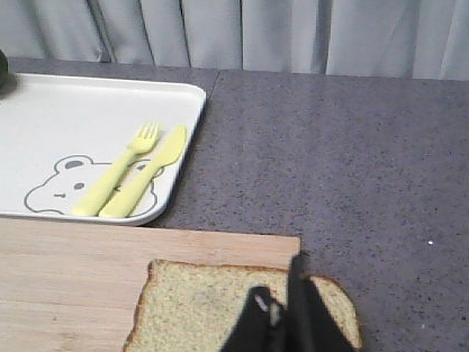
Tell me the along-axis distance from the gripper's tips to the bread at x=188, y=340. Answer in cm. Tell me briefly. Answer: 18.5 cm more.
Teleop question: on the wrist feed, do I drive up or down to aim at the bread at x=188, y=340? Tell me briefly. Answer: In the picture, down.
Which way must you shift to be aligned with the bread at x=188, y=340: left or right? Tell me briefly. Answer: Confirmed: left.
